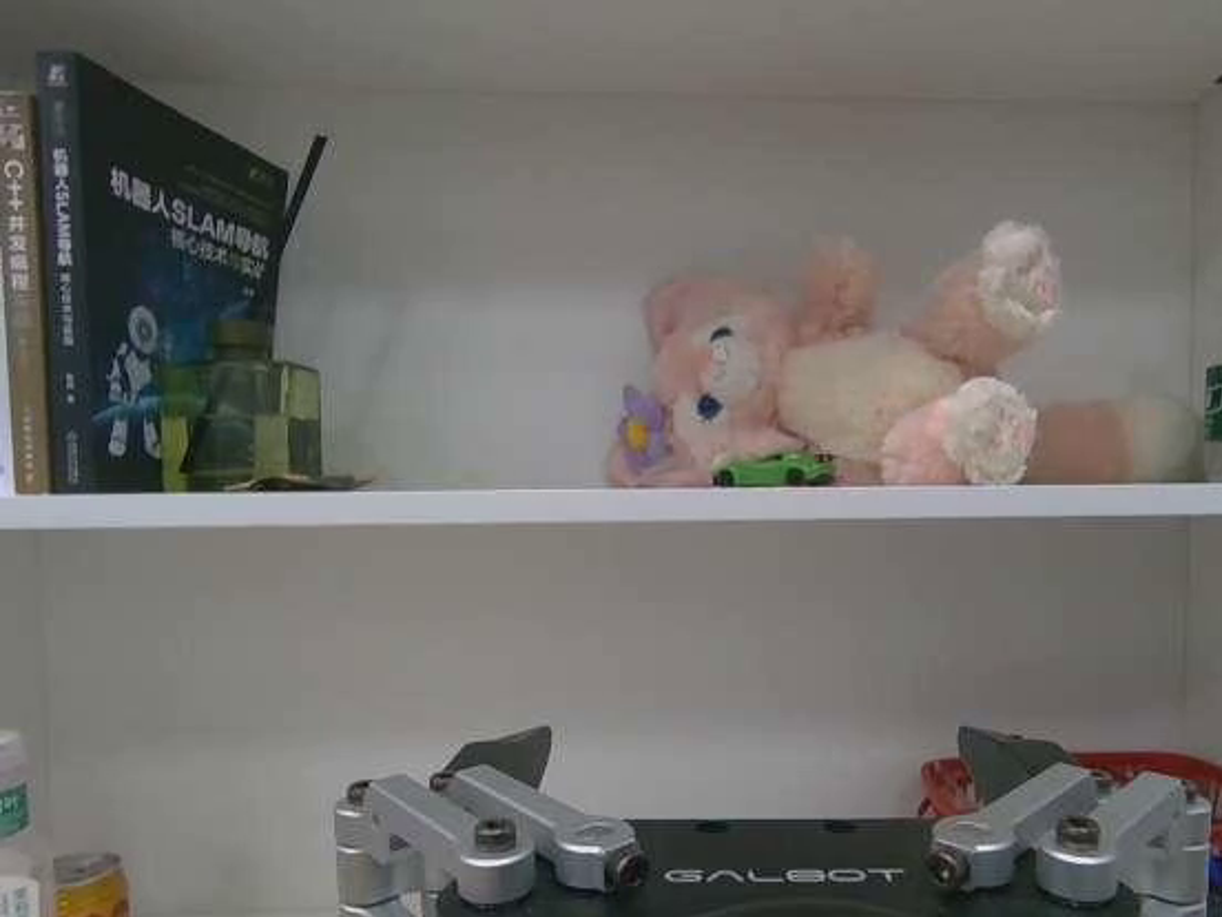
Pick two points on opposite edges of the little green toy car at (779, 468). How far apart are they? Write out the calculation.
Actual span: about 7.4 cm
Edge pixels: (720, 468), (833, 468)
Span in the image = 833 - 720 = 113 px
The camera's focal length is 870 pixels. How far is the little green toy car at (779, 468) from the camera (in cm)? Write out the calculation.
Depth = focal length * actual span / span in the image = 870 * 7.4 / 113 = 57.0 cm
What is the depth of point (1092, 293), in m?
0.74
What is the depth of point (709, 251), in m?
0.71
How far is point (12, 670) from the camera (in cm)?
66.2
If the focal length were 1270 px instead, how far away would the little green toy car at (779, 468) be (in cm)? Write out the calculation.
Depth = focal length * actual span / span in the image = 1270 * 7.4 / 113 = 83.2 cm
